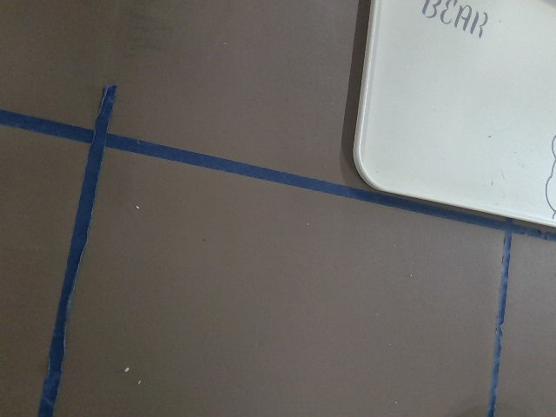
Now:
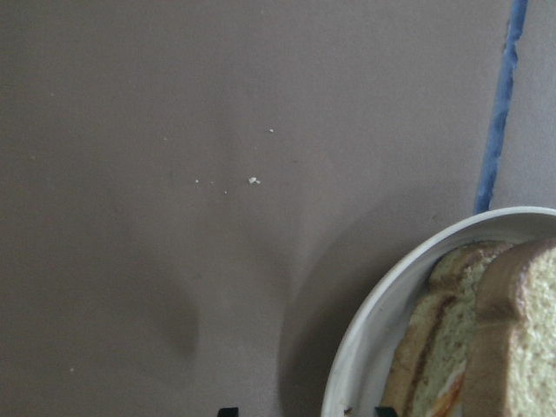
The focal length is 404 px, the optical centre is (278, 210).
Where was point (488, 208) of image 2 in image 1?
[493, 415]
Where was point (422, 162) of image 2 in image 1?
[462, 399]
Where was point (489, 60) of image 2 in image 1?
[489, 339]
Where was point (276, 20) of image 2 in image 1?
[396, 347]
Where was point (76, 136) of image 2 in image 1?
out of view
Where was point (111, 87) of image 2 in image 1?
[330, 398]
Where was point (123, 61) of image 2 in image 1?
[334, 385]
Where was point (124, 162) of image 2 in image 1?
out of view
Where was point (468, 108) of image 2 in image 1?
[481, 366]
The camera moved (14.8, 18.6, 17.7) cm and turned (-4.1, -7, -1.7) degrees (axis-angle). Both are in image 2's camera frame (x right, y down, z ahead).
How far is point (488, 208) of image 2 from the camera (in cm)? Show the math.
Same point in image 1: (493, 415)
Lens distortion: small
With the camera's turn undone = (493, 415) rotated by (4.1, 7, 1.7) degrees = (546, 401)
Disparity in y = 401 - 208 = 193 px
Pixels from centre = 401 - 210 = 191 px
Depth = (focal length · move down - pixels from centre · move ahead) / disparity = (404 · 18.6 - 191 · 17.7) / 193 = (7514.4 - 3380.7) / 193 = 4133.7 / 193 = 21.4 cm
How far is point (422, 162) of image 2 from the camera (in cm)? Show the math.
Same point in image 1: (462, 399)
Lens distortion: small
With the camera's turn undone = (462, 399) rotated by (4.1, 7, 1.7) degrees = (513, 382)
Disparity in y = 382 - 162 = 220 px
Pixels from centre = 382 - 210 = 172 px
Depth = (focal length · move down - pixels from centre · move ahead) / disparity = (404 · 18.6 - 172 · 17.7) / 220 = (7514.4 - 3044.4) / 220 = 4470 / 220 = 20.3 cm
